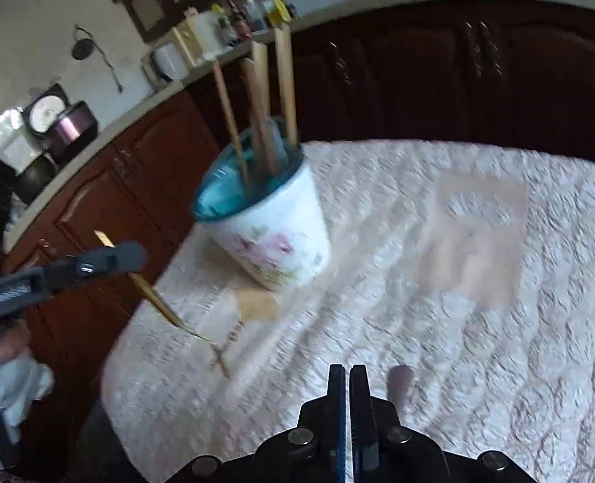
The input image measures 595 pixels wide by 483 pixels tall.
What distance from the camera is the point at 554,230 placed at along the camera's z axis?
0.205 metres

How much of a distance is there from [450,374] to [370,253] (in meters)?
0.146

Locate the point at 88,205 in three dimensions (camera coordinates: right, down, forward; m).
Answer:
(-0.811, -0.177, 0.988)

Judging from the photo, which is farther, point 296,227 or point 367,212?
point 367,212

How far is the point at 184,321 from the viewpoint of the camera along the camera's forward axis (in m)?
0.347

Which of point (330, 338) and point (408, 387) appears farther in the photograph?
point (330, 338)

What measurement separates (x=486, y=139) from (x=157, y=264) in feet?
4.330

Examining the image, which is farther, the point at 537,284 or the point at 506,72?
the point at 506,72

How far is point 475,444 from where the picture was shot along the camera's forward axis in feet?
0.448

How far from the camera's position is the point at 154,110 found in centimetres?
113.6

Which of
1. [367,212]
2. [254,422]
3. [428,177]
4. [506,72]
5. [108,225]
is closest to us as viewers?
[254,422]

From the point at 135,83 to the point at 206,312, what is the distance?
1.780m

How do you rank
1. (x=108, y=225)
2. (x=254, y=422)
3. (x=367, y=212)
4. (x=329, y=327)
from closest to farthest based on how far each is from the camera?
(x=254, y=422)
(x=329, y=327)
(x=367, y=212)
(x=108, y=225)

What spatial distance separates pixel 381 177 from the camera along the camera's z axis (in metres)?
0.338

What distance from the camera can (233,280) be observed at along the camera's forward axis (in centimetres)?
35.8

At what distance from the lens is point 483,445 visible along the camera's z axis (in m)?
0.133

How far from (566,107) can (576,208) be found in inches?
24.15

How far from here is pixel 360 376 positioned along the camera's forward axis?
0.104 metres

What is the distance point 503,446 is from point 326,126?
3.467 ft

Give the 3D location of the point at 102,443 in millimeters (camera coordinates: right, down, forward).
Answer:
(-923, 824, 944)

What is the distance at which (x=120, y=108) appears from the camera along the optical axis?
4.734 feet

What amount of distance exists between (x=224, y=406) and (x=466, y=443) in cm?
20.0

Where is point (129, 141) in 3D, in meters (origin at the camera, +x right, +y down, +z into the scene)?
(-0.691, -0.437, 1.082)
